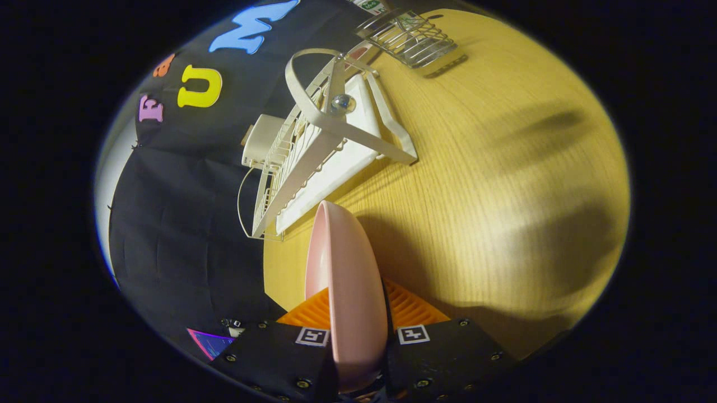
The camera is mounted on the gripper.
Operator: Work out which of the white cup-like holder at (260, 140) and the pink plate at (350, 280) is closer to the camera. Answer in a sentence.
Robot: The nearer one is the pink plate.
Operator: Work out which of the surface at (388, 136) and the white dish rack at (319, 151) is closer to the camera. Answer in a sentence.
Robot: The nearer one is the white dish rack at (319, 151).
Operator: Work out which of the surface at (240, 136) and the surface at (295, 322) is closer to the camera. Answer in a sentence.
Robot: The nearer one is the surface at (295, 322).
